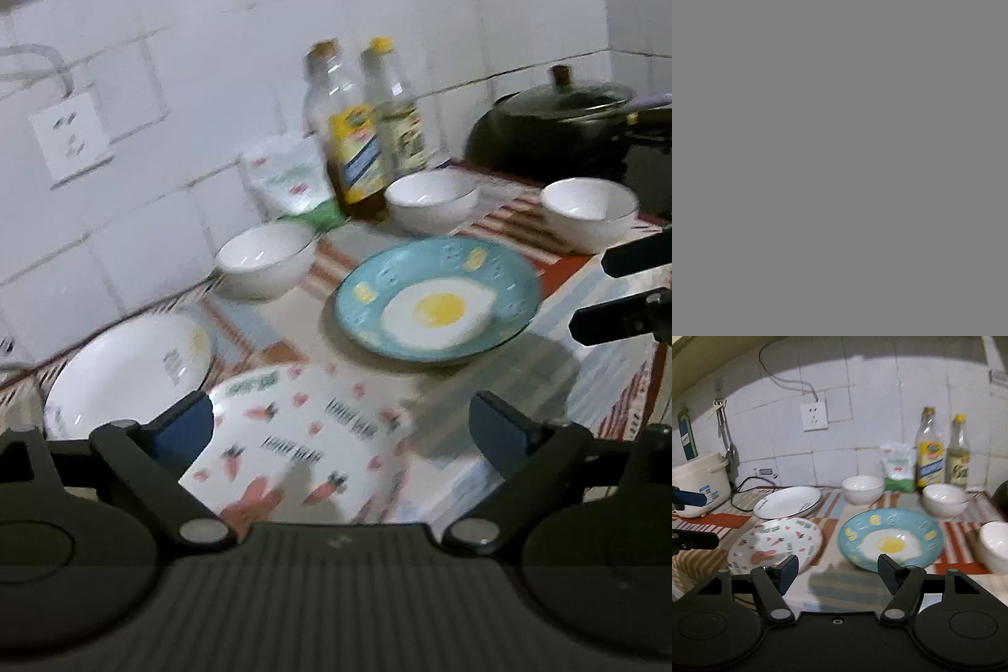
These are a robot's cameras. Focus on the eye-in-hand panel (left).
The scene depth at the blue fried-egg plate at (x=437, y=304) is 45.6 cm.
The distance of the blue fried-egg plate at (x=437, y=304) from the lidded black wok at (x=561, y=124) is about 39.3 cm.
Relative to the camera, the spot at pixel (x=207, y=464) sits at a depth of 36.0 cm.
Comparing the lidded black wok at (x=561, y=124) and the plain white plate at (x=127, y=372), the more distant object is the lidded black wok.
The carrot-print plate at (x=307, y=440) sits 36.1 cm from the camera.
From the viewpoint of this photo, the spot at pixel (x=334, y=236) is 63.4 cm away.
The camera's distance to the spot at pixel (x=188, y=36) is greater than its distance to the spot at pixel (x=255, y=456) by 10.4 cm.
The estimated depth of the spot at pixel (x=565, y=355) from the camera is 37.0 cm.
